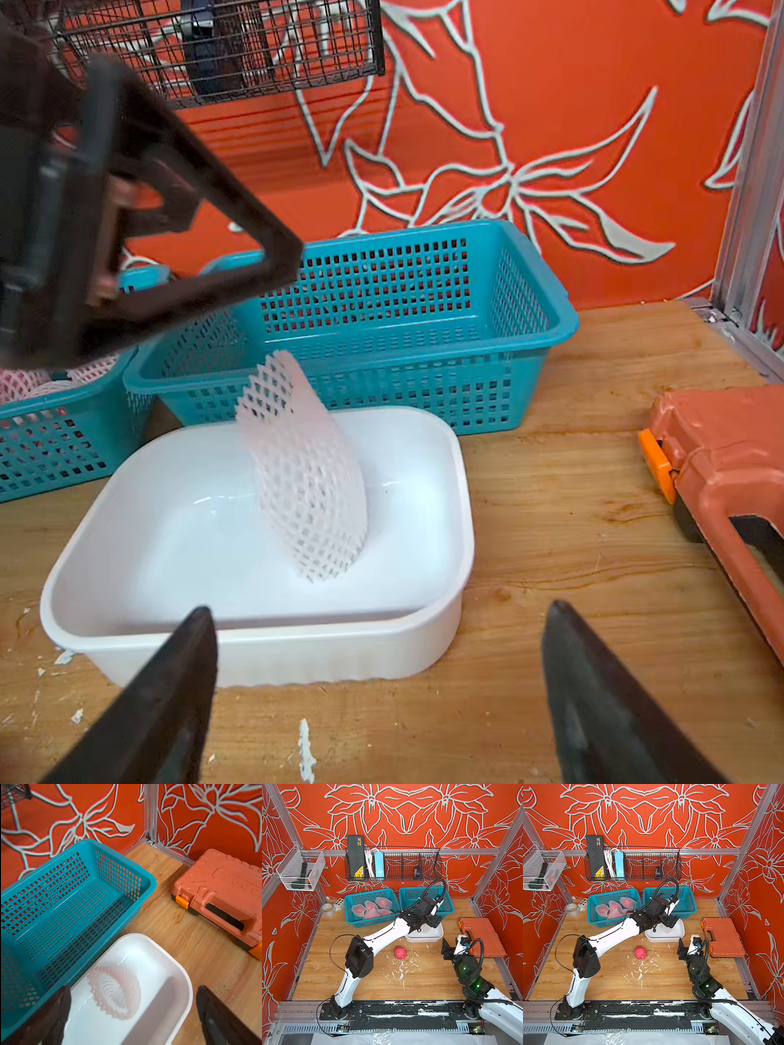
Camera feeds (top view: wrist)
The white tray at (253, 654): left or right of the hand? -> With respect to the fingers, the white tray at (253, 654) is located on the left.
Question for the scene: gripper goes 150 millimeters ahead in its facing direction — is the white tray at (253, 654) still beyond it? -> Nope
